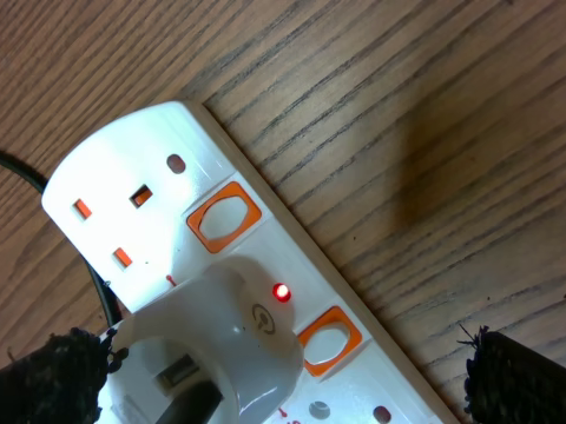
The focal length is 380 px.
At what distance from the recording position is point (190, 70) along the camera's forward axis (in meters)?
0.14

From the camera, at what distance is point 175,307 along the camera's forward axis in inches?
4.08

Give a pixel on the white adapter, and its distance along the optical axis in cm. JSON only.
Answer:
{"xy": [214, 352], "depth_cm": 10.0}

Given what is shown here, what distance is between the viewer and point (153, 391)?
99 millimetres

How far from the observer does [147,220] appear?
131 millimetres

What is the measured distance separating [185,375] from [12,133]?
0.457 ft

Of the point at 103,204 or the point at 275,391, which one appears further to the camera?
the point at 103,204

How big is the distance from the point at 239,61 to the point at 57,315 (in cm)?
15.0

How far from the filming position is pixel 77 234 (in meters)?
0.14

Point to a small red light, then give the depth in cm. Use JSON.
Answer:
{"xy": [281, 292], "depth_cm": 12.7}

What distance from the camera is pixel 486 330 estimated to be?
140 mm

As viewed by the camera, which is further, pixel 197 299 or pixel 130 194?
pixel 130 194

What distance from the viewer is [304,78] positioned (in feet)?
0.44

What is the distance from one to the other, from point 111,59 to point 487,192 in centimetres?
14.8

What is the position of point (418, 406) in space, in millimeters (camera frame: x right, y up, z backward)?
(47, -67, -130)

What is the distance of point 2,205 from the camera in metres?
0.18

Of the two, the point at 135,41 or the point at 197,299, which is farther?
the point at 135,41

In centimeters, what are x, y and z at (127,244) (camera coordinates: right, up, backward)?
(-5.5, -1.1, -13.6)

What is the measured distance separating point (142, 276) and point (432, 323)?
109 millimetres
